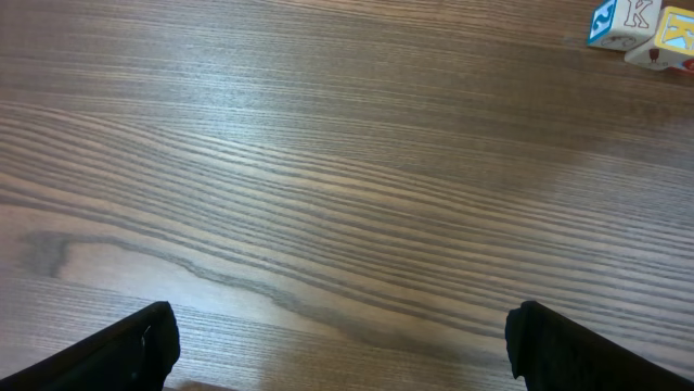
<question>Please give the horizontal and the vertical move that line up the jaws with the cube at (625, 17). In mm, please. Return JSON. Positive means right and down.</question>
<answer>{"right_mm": 199, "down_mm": -77}</answer>
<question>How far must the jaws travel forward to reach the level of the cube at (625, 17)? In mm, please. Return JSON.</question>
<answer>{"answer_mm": 210}</answer>
